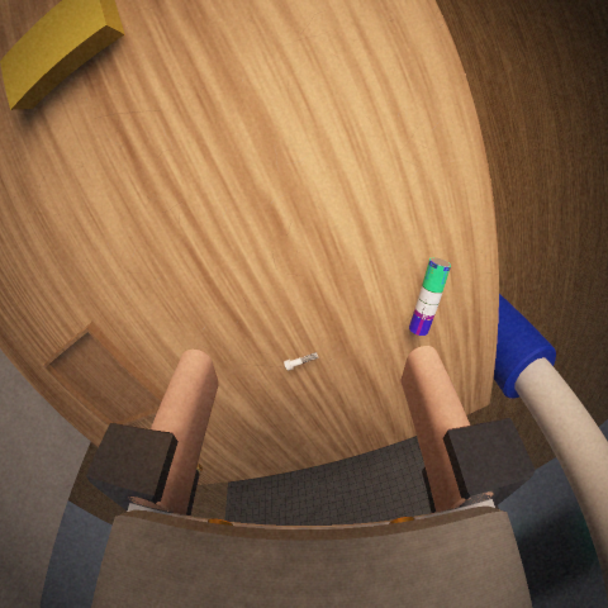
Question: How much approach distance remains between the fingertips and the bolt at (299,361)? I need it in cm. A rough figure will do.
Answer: Around 11 cm forward.

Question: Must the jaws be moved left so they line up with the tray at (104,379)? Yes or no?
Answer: Yes.

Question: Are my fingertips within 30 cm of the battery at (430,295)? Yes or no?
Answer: Yes.

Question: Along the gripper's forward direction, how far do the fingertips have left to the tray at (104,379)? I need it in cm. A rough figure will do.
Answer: Roughly 10 cm.

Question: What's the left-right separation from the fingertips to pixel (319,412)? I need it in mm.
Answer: Approximately 15 mm right.

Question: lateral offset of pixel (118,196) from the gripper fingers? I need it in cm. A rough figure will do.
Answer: Something like 14 cm left.

